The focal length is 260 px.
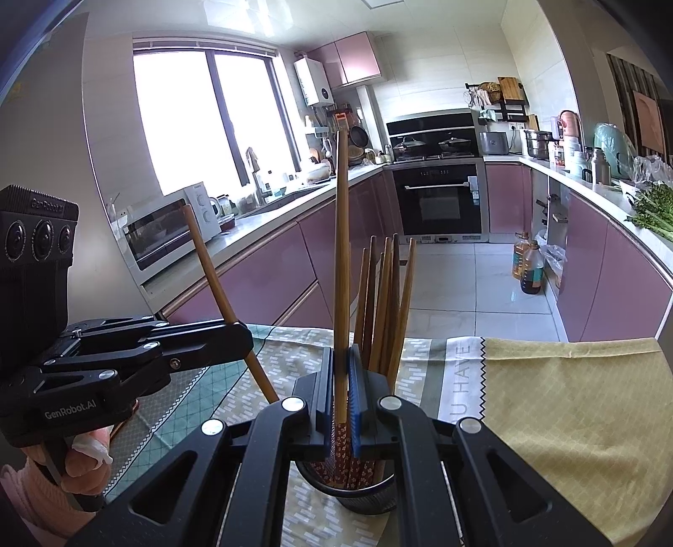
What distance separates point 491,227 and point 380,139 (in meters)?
1.426

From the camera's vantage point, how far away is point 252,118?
163.7cm

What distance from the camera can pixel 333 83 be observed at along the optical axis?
1993 mm

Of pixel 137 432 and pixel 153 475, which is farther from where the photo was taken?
pixel 137 432

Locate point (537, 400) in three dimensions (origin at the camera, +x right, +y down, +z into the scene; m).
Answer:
(0.219, 0.119, 0.201)

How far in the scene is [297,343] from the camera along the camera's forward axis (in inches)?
15.73

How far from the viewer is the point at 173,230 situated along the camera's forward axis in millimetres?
790

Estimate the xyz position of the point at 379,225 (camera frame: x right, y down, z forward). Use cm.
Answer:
(33.9, -54.3, 206.6)

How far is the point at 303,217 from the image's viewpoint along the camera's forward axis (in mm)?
1158

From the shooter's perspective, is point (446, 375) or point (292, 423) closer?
point (292, 423)

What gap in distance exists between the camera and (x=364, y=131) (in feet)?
7.828

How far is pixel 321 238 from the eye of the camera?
1.296 metres

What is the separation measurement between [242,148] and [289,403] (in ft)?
6.561

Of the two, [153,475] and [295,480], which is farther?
[295,480]

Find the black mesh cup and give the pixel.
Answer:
[364,496]

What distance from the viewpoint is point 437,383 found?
0.277 meters

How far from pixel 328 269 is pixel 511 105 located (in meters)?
2.393

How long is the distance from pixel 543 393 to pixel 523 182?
2.123 meters
